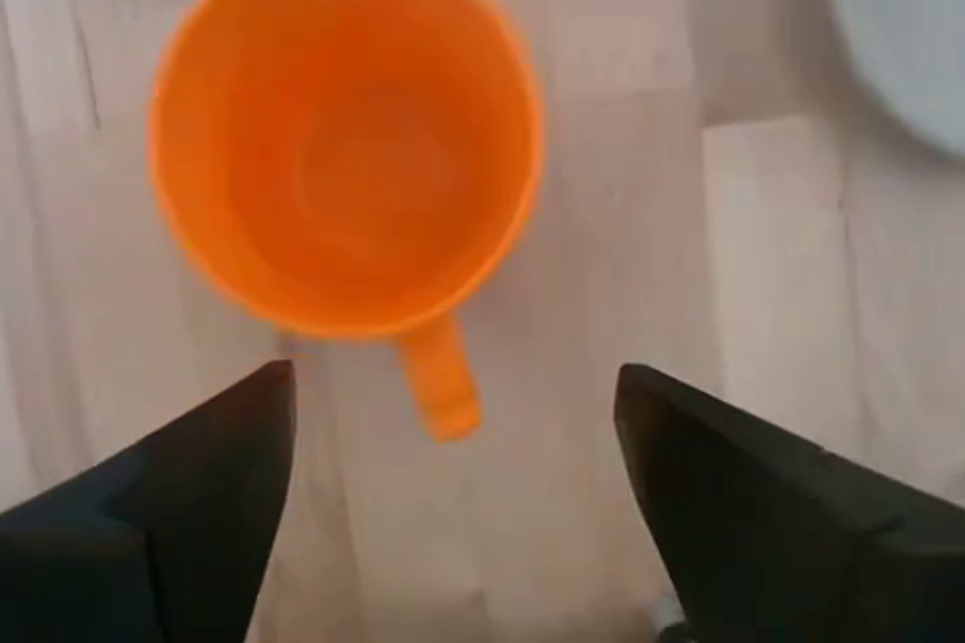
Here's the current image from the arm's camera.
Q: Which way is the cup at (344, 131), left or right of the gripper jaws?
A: Left.
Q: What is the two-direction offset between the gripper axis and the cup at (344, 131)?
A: Left by 28 mm, up by 27 mm.
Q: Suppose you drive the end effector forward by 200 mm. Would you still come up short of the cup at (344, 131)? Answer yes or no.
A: No.
